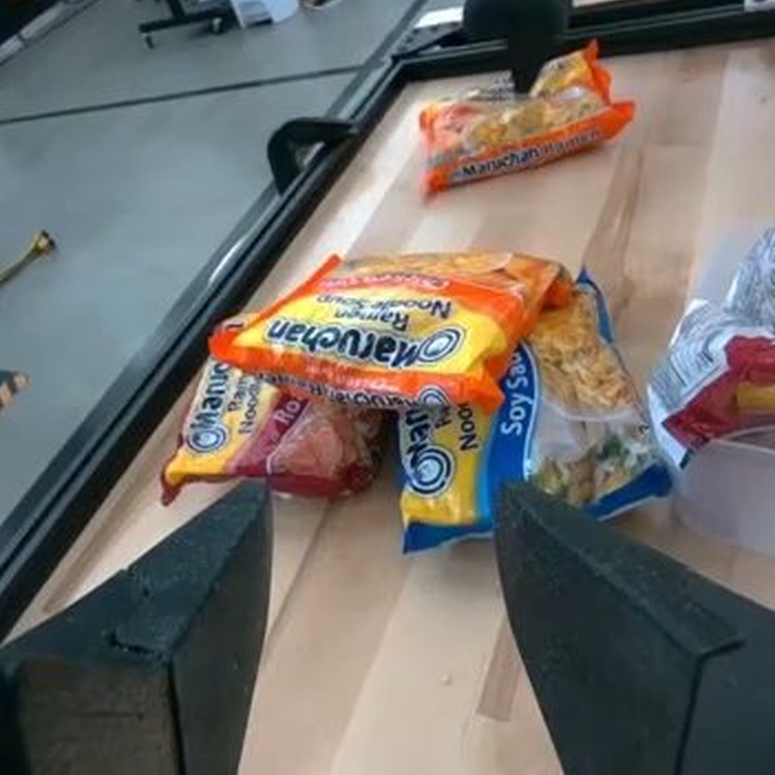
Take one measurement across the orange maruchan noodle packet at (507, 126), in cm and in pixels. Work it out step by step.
Real span: about 13.2 cm
Opposite edges: (429, 155), (608, 89)
Apparent span = sqrt((608 - 429)^2 + (155 - 89)^2) = 191 px
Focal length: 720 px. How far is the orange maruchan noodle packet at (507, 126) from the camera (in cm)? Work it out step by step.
Depth = focal length * real span / apparent span = 720 * 13.2 / 191 = 49.8 cm
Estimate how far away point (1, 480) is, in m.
1.869
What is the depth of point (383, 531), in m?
0.329
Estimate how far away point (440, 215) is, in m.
0.501
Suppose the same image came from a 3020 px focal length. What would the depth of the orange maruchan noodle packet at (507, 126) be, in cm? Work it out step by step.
Depth = focal length * real span / apparent span = 3020 * 13.2 / 191 = 208.7 cm
